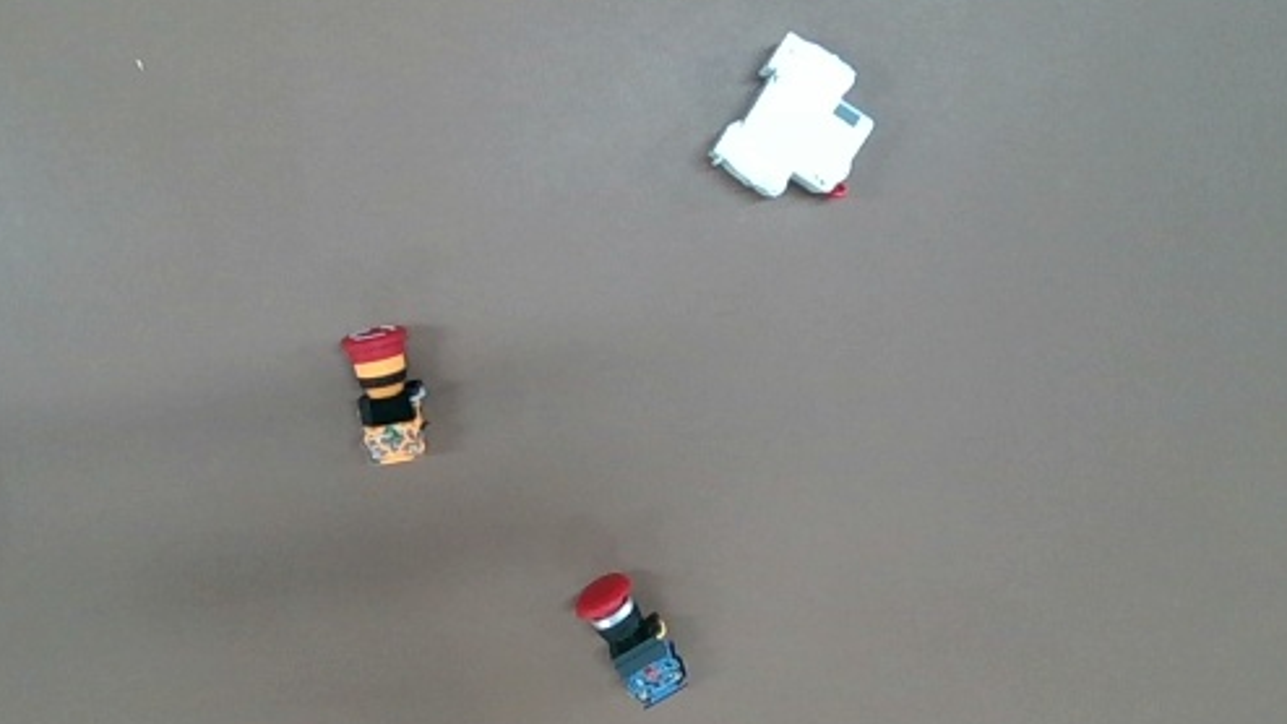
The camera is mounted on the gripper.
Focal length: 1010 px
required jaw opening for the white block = 62mm.
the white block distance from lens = 537mm.
